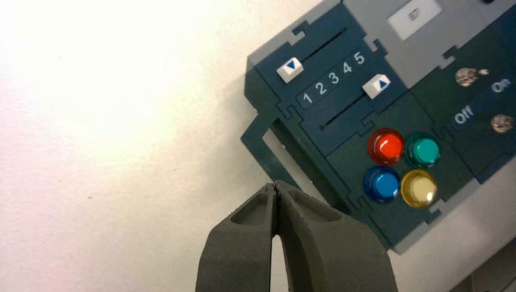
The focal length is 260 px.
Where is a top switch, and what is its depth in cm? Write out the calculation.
Location: (291, 69)
Edge pixels: (281, 77), (299, 62)
Span in the image = √((299 - 281)² + (77 - 62)²) = 23 px
True span ≈ 1.9 cm
Depth = focal length · true span / span in the image = 260 · 1.9 / 23 = 21.5 cm
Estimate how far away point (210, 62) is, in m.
0.323
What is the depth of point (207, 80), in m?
0.322
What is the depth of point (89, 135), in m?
0.310
